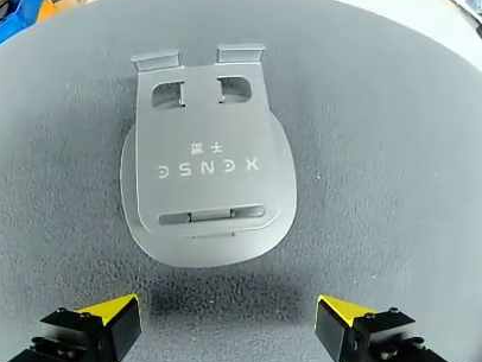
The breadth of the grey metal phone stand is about 84 millimeters.
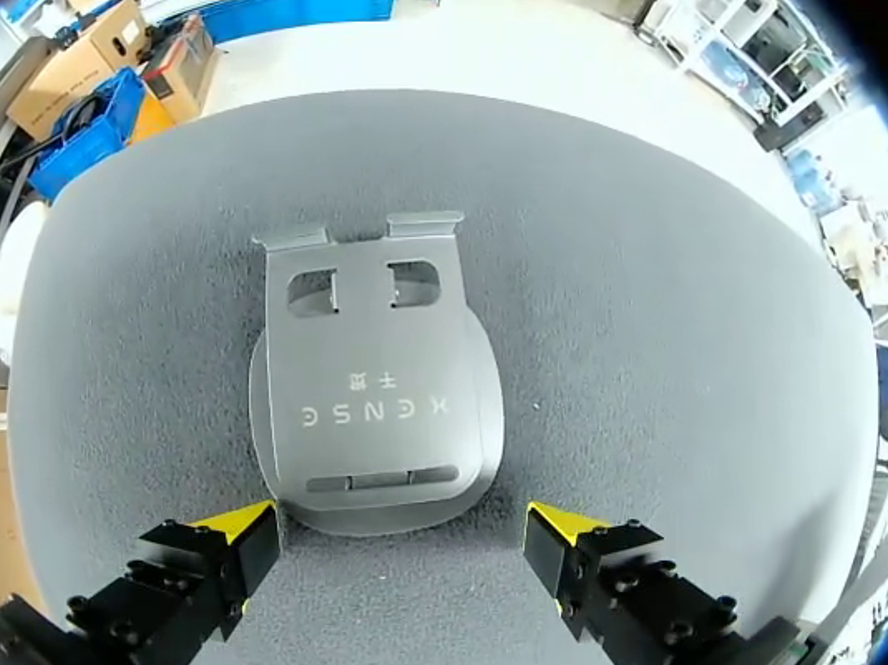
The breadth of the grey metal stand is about 83 millimeters.
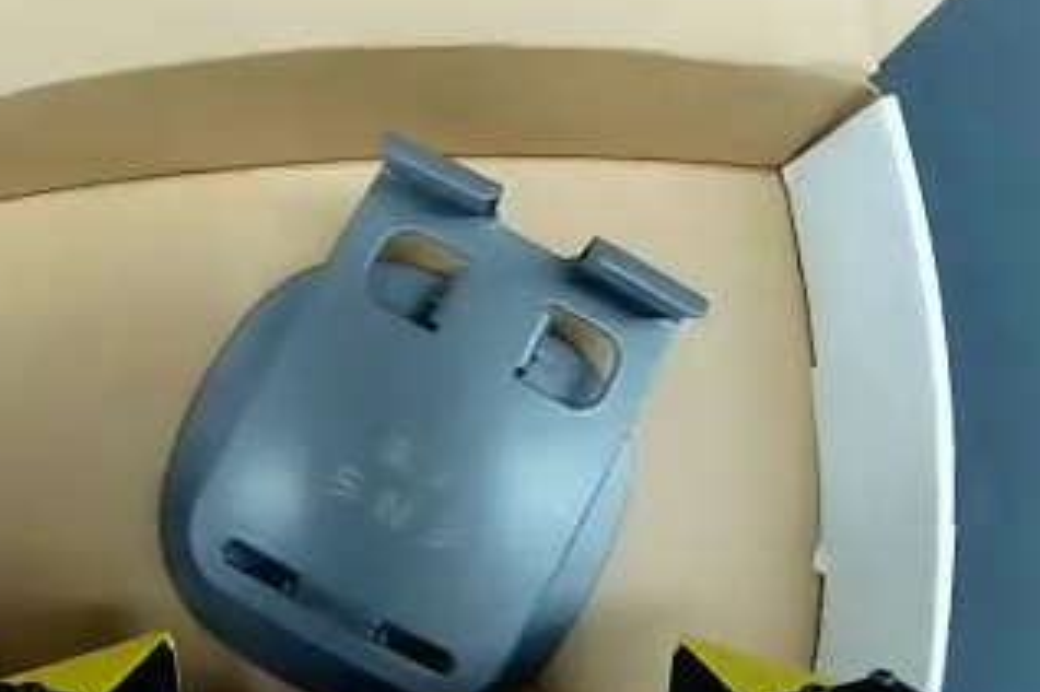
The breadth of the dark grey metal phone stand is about 79 millimeters.
